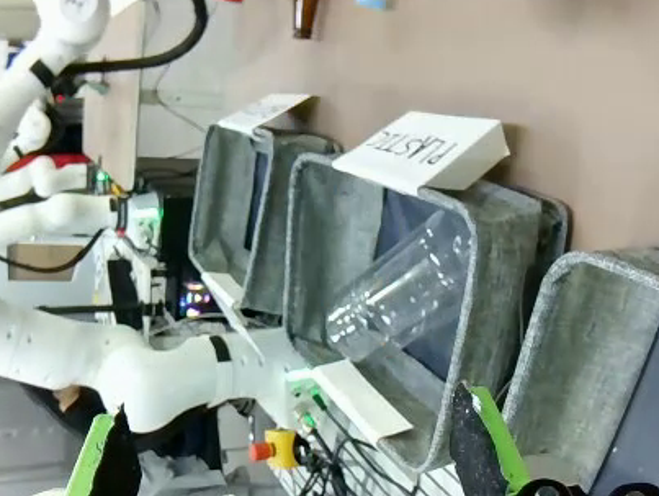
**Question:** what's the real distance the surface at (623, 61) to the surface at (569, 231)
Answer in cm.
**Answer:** about 13.5 cm

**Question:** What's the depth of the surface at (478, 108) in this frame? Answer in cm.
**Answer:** about 51.7 cm

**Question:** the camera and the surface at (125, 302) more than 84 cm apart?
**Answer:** yes

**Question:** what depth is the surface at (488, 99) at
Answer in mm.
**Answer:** about 505 mm

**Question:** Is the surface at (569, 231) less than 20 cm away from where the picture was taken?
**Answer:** no

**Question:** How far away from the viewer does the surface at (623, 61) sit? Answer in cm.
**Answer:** about 38.0 cm

